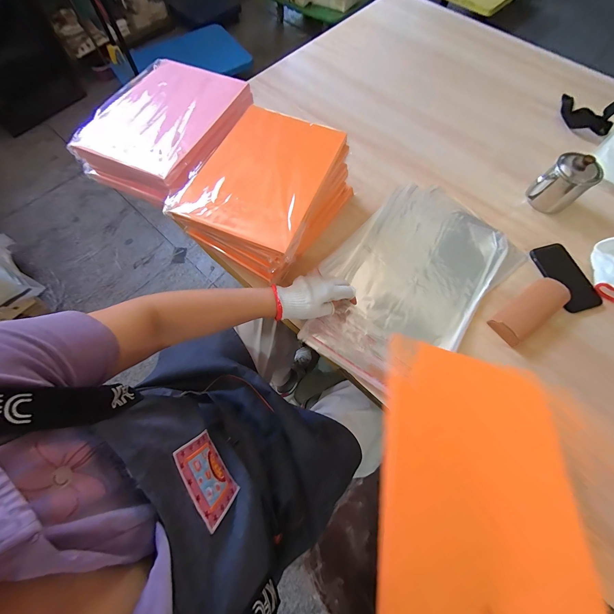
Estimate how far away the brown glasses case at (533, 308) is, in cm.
54.5
